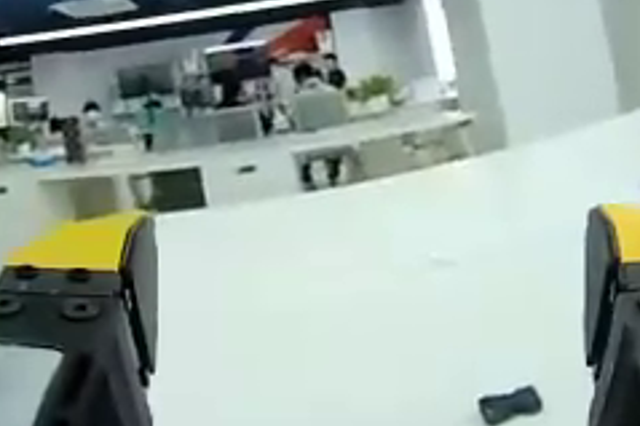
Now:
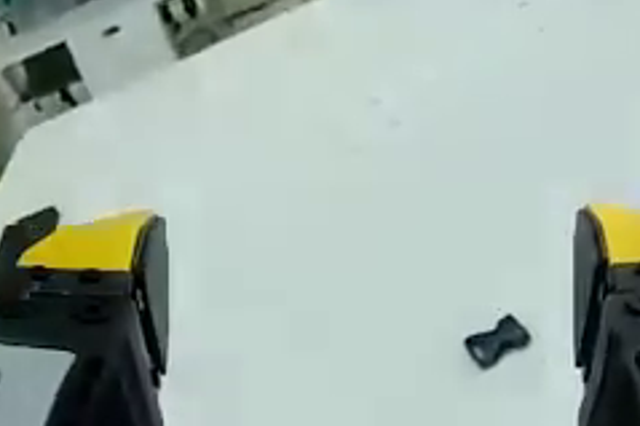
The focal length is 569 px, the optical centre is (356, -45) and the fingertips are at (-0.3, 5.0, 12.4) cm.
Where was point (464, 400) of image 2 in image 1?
out of view
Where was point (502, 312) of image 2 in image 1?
[520, 384]
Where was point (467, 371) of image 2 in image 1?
out of view
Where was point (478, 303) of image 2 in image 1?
[508, 377]
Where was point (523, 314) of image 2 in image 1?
[539, 386]
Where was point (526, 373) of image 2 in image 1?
out of view
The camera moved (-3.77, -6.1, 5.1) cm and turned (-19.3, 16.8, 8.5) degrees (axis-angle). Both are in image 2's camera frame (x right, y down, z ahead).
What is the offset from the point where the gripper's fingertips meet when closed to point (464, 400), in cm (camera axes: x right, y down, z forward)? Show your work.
Match in image 1: out of view, so can't triangulate
Estimated depth ≈ 19.4 cm
Right of the camera ≈ 4.9 cm
Down from the camera ≈ 20.0 cm
From the fingertips = (right, down, depth) - fingertips = (4.9, 20.0, 19.4) - (-0.3, 5.0, 12.4) = (5.2, 15.0, 7.0) cm
Would the fingertips close on that exact spot? no
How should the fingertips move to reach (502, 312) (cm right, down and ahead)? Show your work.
Match in image 1: (520, 384)
Lens distortion: too large to triangulate
Estimated depth ≈ 24.2 cm
Right of the camera ≈ 7.4 cm
Down from the camera ≈ 18.2 cm
From the fingertips = (right, down, depth) - fingertips = (7.4, 18.2, 24.2) - (-0.3, 5.0, 12.4) = (7.7, 13.2, 11.8) cm
Would the fingertips close on that exact spot? no
